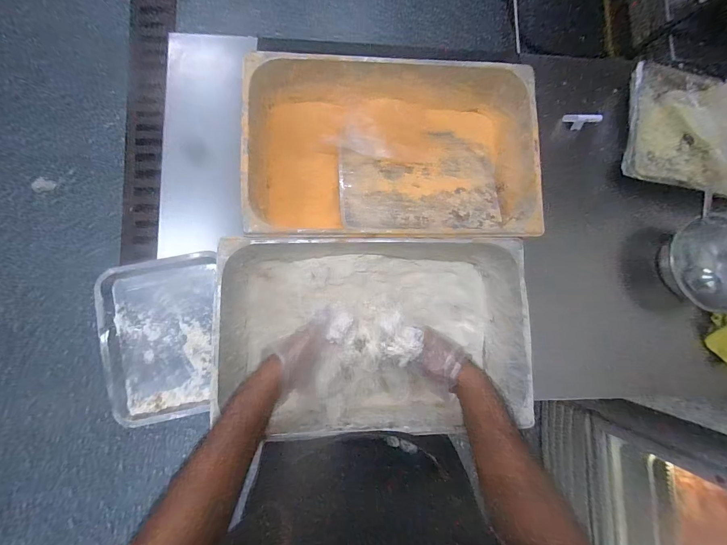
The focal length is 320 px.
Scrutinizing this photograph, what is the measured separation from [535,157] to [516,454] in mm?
488

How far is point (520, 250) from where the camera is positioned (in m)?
0.550

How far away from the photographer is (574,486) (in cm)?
128.9

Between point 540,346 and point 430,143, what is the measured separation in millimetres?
1155

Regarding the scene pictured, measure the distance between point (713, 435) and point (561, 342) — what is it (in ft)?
1.656

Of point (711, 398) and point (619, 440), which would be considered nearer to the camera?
point (711, 398)

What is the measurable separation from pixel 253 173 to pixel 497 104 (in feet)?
1.671

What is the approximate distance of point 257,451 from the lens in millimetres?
443

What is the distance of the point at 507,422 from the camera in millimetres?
433

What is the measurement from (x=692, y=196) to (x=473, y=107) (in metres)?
0.525

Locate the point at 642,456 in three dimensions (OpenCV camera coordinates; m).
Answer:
(0.928, 0.613, 1.059)

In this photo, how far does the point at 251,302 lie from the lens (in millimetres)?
632

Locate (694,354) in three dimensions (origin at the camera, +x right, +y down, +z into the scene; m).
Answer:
(0.904, 0.225, 0.868)

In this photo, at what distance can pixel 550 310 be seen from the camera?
1.351 meters

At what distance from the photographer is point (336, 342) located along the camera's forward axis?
19.38 inches

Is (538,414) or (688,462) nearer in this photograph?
(688,462)

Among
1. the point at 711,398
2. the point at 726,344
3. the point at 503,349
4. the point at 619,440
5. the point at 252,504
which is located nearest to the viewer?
the point at 252,504

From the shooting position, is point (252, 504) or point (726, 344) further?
point (726, 344)

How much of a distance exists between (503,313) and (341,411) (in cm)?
34.9

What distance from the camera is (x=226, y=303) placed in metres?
0.526

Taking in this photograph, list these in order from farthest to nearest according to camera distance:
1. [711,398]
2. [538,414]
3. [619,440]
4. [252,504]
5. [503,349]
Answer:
1. [538,414]
2. [619,440]
3. [711,398]
4. [503,349]
5. [252,504]

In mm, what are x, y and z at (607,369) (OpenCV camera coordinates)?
(888, 351, 1155)

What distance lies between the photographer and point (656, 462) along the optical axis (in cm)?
101.8
